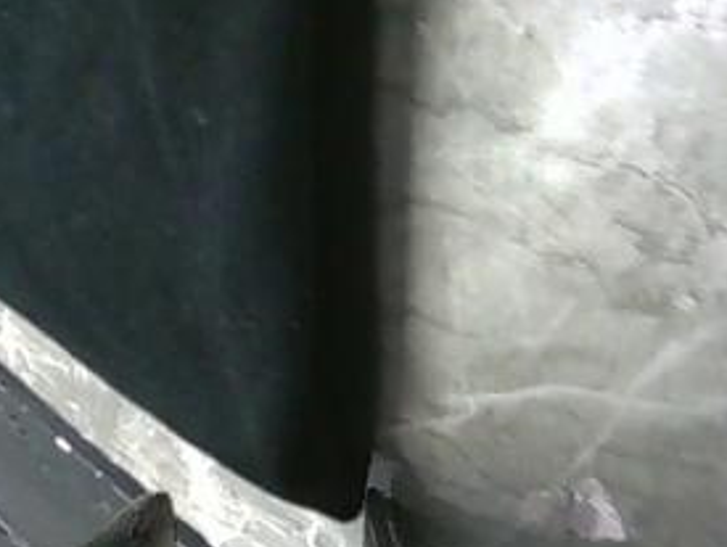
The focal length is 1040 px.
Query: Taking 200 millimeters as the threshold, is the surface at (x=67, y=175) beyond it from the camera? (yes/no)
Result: no
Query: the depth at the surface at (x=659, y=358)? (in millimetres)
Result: about 100 millimeters
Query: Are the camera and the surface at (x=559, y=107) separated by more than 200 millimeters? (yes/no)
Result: no
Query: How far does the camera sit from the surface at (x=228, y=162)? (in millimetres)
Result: about 117 millimeters
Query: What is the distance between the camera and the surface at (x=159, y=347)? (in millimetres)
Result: about 150 millimeters
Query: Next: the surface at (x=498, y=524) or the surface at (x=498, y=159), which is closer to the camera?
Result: the surface at (x=498, y=159)
